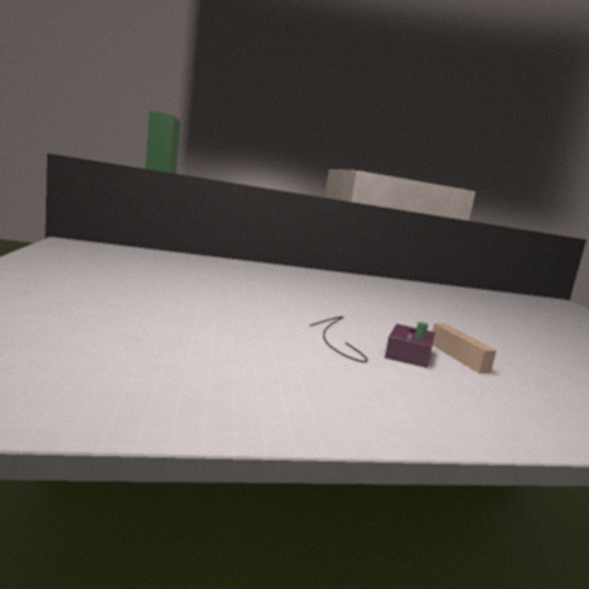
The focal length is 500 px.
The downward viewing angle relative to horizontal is 13°.
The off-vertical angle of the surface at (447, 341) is 0°.
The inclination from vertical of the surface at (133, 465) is 0°.
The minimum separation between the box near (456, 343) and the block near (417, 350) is 1.1 inches.
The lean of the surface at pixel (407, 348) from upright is 1°.
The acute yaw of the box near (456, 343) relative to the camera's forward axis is 22°.
